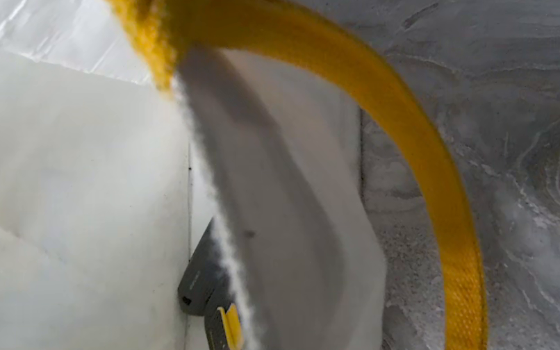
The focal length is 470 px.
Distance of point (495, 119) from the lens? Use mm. 237
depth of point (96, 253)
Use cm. 31.2
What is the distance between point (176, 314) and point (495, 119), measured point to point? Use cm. 23.5
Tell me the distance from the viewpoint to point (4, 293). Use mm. 280
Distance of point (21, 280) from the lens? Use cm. 28.6
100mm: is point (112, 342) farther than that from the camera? yes
